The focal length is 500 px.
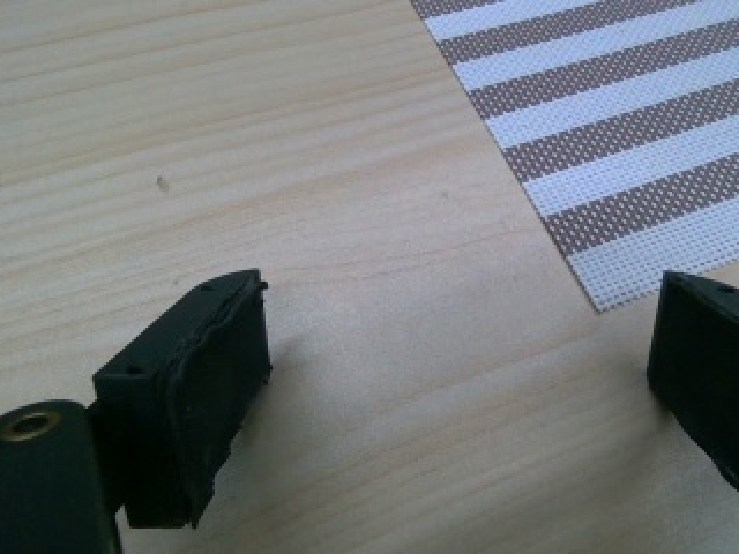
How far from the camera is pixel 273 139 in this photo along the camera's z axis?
133 millimetres

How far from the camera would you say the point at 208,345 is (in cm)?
7.2

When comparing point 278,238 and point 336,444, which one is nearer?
point 336,444

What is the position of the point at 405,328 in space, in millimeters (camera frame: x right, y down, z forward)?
(8, 11, 105)

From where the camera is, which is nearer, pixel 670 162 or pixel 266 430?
pixel 266 430

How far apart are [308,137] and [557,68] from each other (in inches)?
2.91

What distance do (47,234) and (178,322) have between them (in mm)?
71

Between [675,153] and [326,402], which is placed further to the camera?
[675,153]

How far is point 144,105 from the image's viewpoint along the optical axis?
0.465 ft

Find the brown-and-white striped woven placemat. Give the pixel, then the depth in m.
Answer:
[668, 128], 0.126 m

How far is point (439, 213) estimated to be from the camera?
118 mm

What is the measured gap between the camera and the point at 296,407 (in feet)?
0.33

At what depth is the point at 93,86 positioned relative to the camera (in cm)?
14.7

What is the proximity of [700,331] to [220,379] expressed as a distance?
7.3 centimetres

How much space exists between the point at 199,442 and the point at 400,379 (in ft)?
0.14

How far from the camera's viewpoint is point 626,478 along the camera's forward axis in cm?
8.8

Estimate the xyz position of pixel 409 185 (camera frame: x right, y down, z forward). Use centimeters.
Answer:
(1.0, -2.2, 12.2)

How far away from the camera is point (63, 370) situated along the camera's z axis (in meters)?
0.11
